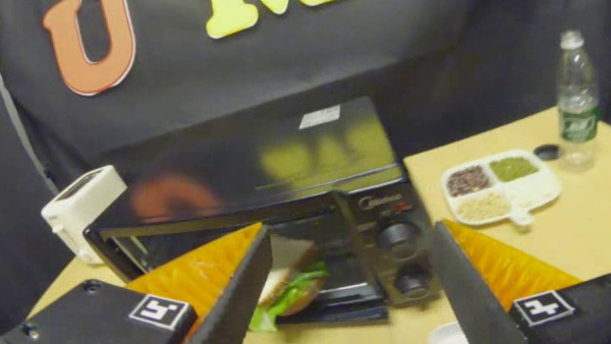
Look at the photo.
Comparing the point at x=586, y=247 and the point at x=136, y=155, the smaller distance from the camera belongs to the point at x=586, y=247.
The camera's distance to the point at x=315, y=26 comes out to 0.538 meters.
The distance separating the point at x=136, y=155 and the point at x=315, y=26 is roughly 0.521 meters.
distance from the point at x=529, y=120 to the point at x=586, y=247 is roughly 0.365 meters
